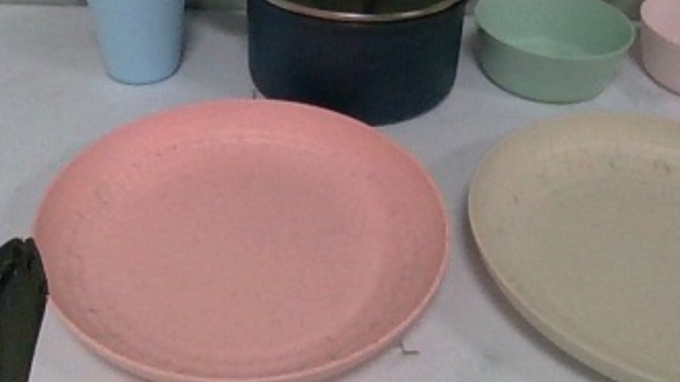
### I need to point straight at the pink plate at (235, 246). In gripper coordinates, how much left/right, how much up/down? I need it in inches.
left by 1.5 inches and down by 9.8 inches

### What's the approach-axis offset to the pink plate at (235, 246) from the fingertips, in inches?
10.9 inches

